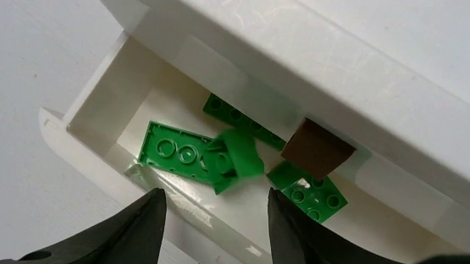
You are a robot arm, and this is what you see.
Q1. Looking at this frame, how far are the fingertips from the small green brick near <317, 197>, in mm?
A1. 97 millimetres.

